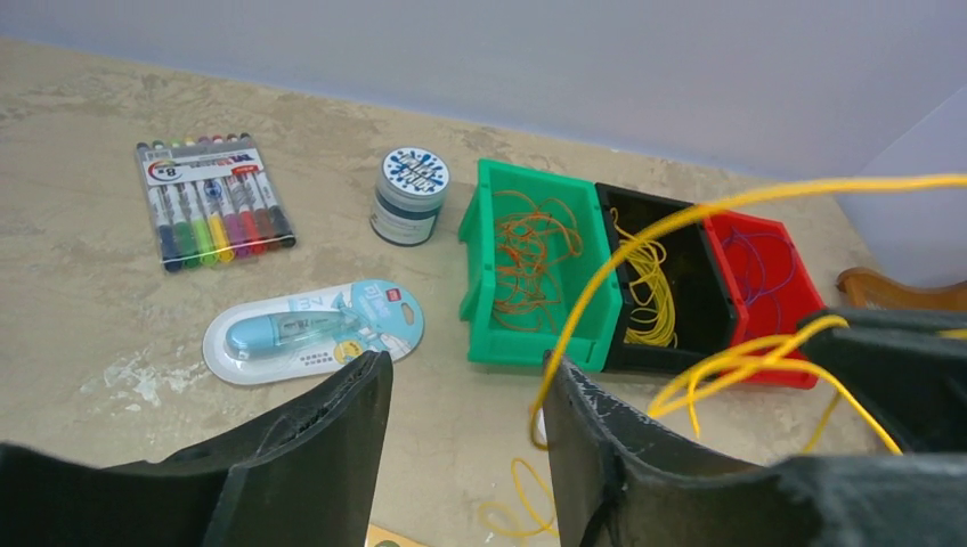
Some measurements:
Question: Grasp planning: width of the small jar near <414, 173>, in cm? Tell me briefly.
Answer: The small jar near <414, 173> has a width of 5.9 centimeters.

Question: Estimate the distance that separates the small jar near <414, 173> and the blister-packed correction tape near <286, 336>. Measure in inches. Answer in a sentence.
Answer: The small jar near <414, 173> and the blister-packed correction tape near <286, 336> sit about 6.8 inches from each other.

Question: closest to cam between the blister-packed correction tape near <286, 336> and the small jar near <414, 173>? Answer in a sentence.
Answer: Of the blister-packed correction tape near <286, 336> and the small jar near <414, 173>, the shallower in depth is the blister-packed correction tape.

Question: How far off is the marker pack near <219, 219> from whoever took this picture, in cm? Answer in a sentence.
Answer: From where the picture was taken, the marker pack near <219, 219> is about 41.2 centimeters away.

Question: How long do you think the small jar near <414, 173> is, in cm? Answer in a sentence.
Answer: The actual length of the small jar near <414, 173> is close to 9.1 centimeters.

